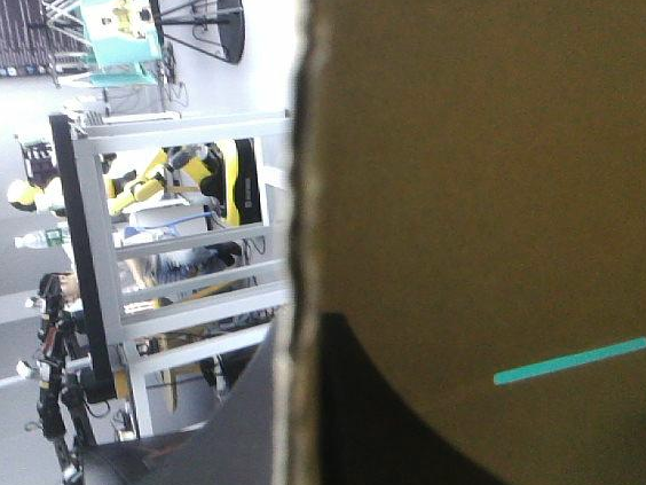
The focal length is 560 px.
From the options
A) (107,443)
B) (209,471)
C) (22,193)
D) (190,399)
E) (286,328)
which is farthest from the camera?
(22,193)

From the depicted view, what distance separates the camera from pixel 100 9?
2.815 metres

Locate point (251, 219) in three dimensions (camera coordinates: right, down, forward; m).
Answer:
(-0.442, -0.142, 3.478)

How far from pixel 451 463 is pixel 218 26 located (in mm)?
3766

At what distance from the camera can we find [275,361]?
3.79 inches

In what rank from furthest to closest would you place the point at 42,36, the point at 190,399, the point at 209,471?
the point at 42,36
the point at 190,399
the point at 209,471

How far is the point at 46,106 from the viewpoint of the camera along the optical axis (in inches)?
178.24

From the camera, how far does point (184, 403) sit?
244.4 cm

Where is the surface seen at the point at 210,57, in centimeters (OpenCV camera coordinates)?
(-77.2, -126.5, 379.8)

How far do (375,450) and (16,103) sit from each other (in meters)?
5.123

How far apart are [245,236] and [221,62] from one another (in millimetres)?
1193

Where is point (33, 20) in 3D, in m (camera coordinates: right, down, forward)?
(-2.278, -1.754, 4.343)

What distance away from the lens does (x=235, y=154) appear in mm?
3375

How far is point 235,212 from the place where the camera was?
3.510m

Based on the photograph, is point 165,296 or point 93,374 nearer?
point 93,374

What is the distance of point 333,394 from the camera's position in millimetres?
88

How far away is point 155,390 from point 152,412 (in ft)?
0.356

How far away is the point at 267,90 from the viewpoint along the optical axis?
2.941 metres

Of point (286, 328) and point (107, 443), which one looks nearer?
point (286, 328)

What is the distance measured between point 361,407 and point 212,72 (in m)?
3.975

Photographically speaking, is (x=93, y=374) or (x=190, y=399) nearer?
(x=93, y=374)

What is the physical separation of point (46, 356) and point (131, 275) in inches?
67.38

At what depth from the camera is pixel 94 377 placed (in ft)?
5.902
